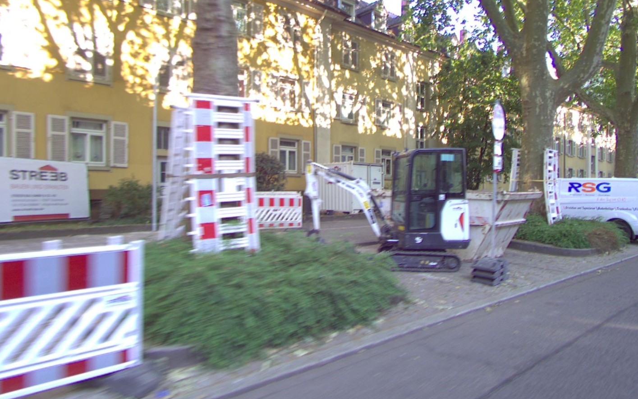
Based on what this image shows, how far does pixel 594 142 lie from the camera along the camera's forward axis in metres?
51.9

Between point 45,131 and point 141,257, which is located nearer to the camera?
point 141,257

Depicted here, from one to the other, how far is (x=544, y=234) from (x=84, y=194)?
1388 centimetres

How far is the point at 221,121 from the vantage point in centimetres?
1877

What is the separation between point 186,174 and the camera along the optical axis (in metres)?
5.68

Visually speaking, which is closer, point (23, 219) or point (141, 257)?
point (141, 257)

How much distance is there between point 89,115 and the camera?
49.8ft

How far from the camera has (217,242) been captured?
5.71 meters

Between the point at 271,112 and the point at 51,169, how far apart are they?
9.87 meters

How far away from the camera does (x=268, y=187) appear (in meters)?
17.4

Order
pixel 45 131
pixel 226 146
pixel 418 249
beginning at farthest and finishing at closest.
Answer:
1. pixel 226 146
2. pixel 45 131
3. pixel 418 249

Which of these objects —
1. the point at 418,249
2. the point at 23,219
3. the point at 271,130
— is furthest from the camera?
the point at 271,130

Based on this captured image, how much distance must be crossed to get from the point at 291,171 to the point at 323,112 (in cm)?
352

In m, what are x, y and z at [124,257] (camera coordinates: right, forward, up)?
(-2.58, 5.82, -0.74)

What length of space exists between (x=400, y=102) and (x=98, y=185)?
18540mm

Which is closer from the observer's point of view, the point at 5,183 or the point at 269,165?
the point at 5,183

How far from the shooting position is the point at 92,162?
608 inches

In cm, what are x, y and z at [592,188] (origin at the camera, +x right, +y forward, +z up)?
(869, 1468, 33)

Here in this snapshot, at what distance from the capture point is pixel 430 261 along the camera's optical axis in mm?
8501

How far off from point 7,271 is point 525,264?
955cm

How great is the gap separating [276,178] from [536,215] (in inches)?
367

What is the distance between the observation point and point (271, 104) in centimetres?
2052

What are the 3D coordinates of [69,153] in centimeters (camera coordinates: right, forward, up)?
(-849, 1479, 151)
